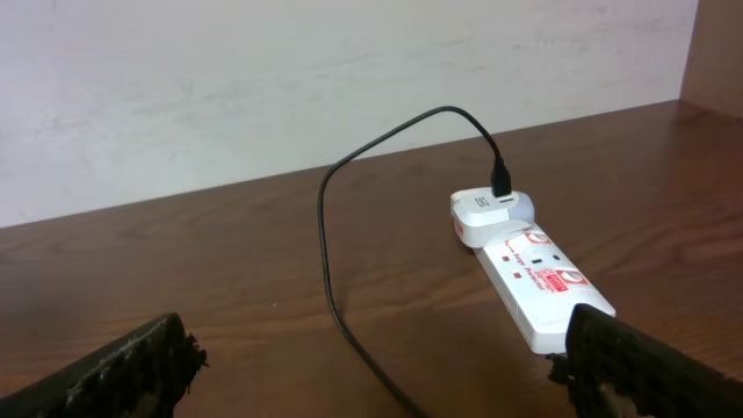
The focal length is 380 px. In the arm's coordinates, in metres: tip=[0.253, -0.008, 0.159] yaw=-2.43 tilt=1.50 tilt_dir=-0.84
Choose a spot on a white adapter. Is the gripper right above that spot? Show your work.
White adapter: pixel (489, 209)
Going straight down, the gripper lands: below the image
Offset right in the image: about 0.090 m
Offset up in the image: about 0.233 m
Image right, in the arm's axes = (cos(yaw), sin(yaw)) = (cos(-2.43), sin(-2.43)) = (-0.757, -0.653)
Image up, in the arm's axes = (-sin(yaw), cos(yaw)) = (0.653, -0.757)
Move = offset right * image right + offset up * image up = 0.090 * (-0.757, -0.653) + 0.233 * (0.653, -0.757) = (0.084, -0.235) m
Target = tip + move = (0.253, -0.008) + (0.084, -0.235) = (0.337, -0.243) m
Distance to move = sqrt(0.084^2 + (-0.235)^2) = 0.250 m
Lined up (within 0.02 m)? 0.250 >= 0.02, so no
